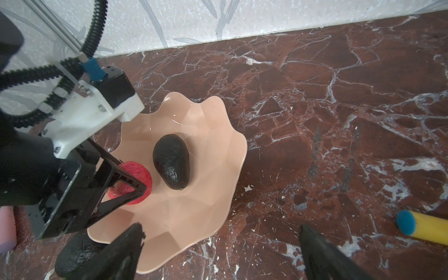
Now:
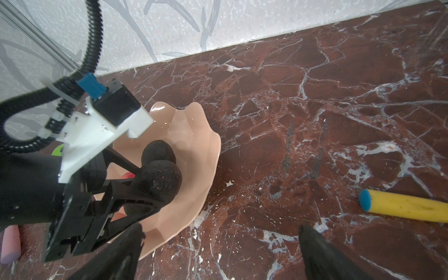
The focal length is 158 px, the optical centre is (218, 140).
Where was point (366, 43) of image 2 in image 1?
[404, 45]
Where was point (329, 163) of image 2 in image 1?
[361, 176]
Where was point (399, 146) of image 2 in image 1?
[441, 164]
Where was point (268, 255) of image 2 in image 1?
[292, 272]
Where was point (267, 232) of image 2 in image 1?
[291, 246]
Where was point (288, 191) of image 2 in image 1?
[314, 203]
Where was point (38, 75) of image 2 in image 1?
[37, 51]
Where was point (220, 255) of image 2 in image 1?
[237, 266]
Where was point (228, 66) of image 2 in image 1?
[247, 59]
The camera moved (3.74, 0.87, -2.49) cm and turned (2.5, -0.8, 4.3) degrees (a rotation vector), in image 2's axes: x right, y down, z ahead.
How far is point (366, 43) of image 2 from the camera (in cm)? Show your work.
In image 1: (404, 45)
Lens distortion: small, but non-square pixels can throw off triangulation
Depth by eye ~ 33.1 cm
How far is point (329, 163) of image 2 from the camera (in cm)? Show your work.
In image 1: (361, 176)
Lens distortion: small
With the camera's turn undone = (361, 176) rotated by (-2.5, 0.8, -4.3) degrees = (369, 173)
Disparity in x = 369 - 329 = 40 px
Pixels from centre = 369 - 218 = 151 px
Depth = (focal length * move right - pixels from centre * move ahead) / disparity = (158 * 3.74 - 151 * (-2.49)) / 40 = (590.92 - (-375.99)) / 40 = 966.91 / 40 = 24.2 cm
